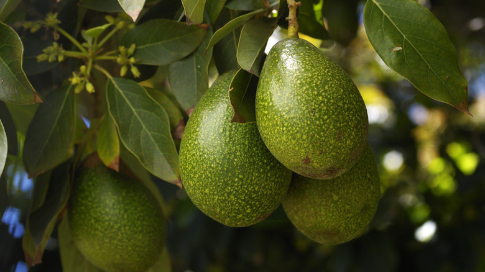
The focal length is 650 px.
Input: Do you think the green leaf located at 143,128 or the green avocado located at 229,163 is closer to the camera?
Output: the green avocado
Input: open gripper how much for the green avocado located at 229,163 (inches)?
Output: 2.5 inches
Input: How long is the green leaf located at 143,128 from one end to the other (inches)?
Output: 4.0 inches
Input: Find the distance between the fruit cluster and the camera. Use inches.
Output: 17.3 inches
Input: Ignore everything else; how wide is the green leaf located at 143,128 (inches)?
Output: 1.7 inches
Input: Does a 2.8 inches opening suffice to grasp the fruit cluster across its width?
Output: no
